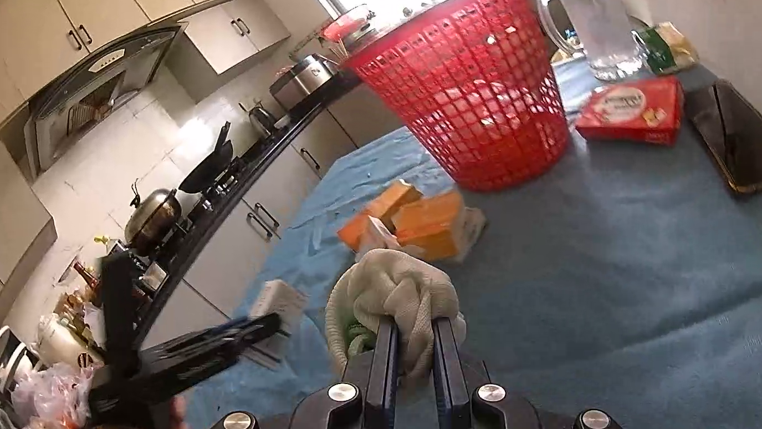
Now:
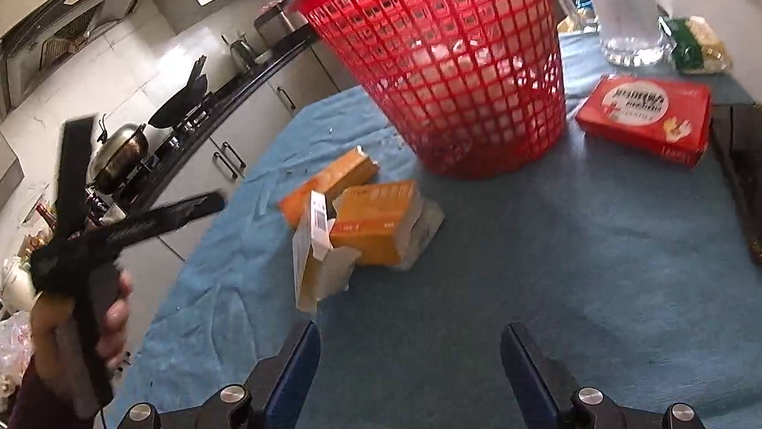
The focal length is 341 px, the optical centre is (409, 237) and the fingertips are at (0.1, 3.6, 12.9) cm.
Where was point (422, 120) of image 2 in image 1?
[456, 144]
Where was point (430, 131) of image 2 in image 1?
[464, 152]
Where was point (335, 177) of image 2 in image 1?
[386, 205]
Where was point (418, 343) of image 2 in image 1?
[482, 311]
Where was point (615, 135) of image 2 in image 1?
[608, 133]
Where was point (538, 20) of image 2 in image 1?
[534, 52]
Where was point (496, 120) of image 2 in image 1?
[514, 139]
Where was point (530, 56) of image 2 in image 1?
[531, 83]
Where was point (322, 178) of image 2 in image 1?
[374, 208]
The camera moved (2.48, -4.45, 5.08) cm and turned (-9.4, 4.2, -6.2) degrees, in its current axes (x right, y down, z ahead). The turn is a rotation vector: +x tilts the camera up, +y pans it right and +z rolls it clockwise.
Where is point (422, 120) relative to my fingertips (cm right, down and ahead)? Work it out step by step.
Same point in image 1: (456, 144)
Lens distortion: small
With the camera's turn undone = (456, 144) rotated by (9.4, -4.2, 6.2) degrees = (446, 86)
Parallax in y = 86 - 120 = -34 px
Pixels from centre = 86 - 237 = -151 px
Depth = (focal length * move down - pixels from centre * move ahead) / parallax = (341 * (-4.45) - (-151) * 5.08) / (-34) = (-1517.45 - (-767.08)) / (-34) = -750.37 / (-34) = 22.1 cm
Right of the camera ~ 0.8 cm
Down from the camera ~ -7.9 cm
Offset = (right, down, depth) - fingertips = (0.8, -7.9, 22.1) - (0.1, 3.6, 12.9) = (0.7, -11.5, 9.2) cm
Between the fingers? no
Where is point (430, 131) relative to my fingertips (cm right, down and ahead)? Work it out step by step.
Same point in image 1: (464, 152)
Lens distortion: small
With the camera's turn undone = (464, 152) rotated by (9.4, -4.2, 6.2) degrees = (453, 96)
Parallax in y = 96 - 131 = -35 px
Pixels from centre = 96 - 237 = -141 px
Depth = (focal length * move down - pixels from centre * move ahead) / parallax = (341 * (-4.45) - (-141) * 5.08) / (-35) = (-1517.45 - (-716.28)) / (-35) = -801.17 / (-35) = 22.9 cm
Right of the camera ~ 1.5 cm
Down from the camera ~ -7.4 cm
Offset = (right, down, depth) - fingertips = (1.5, -7.4, 22.9) - (0.1, 3.6, 12.9) = (1.4, -11.0, 10.0) cm
Between the fingers? no
